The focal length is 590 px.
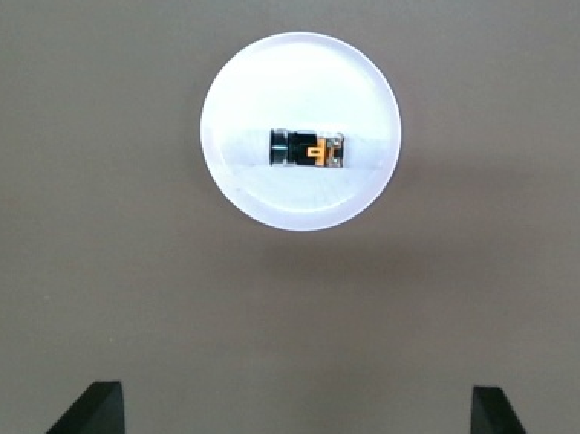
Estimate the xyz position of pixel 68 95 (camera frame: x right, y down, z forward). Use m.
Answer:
(-0.209, -0.116, 0.574)

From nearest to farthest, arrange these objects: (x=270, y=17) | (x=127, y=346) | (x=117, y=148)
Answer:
(x=270, y=17), (x=117, y=148), (x=127, y=346)

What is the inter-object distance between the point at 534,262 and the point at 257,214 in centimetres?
28.0

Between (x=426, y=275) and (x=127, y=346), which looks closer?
(x=426, y=275)

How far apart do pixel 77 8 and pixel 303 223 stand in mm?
289

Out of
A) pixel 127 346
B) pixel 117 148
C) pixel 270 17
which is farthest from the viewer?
pixel 127 346

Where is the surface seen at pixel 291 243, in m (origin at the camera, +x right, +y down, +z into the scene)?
(0.003, 0.026, 0.595)

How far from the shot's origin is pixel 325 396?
2.086ft

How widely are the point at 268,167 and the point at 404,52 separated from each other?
168mm

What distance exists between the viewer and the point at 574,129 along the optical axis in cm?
54.1

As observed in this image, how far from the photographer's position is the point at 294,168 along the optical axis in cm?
57.0

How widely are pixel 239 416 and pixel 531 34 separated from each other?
19.22 inches

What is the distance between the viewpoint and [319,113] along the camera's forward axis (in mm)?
556

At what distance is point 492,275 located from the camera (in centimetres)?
58.6

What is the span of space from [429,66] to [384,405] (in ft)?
1.166

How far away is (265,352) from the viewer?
0.628 meters

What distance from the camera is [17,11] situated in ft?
1.826

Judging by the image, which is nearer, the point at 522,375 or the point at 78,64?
the point at 78,64

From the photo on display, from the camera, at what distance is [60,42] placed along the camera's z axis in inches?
22.09

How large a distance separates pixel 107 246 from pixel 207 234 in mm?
101

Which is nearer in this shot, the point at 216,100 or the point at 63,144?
the point at 216,100

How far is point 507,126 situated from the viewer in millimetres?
546

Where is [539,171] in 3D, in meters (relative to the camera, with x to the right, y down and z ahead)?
(0.242, -0.044, 0.555)
